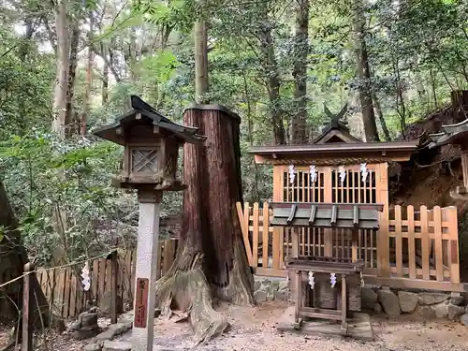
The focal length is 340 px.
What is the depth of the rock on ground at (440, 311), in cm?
608.6
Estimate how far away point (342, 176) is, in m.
6.906
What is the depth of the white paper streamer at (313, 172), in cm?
707.8
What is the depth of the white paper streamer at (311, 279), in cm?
545.3
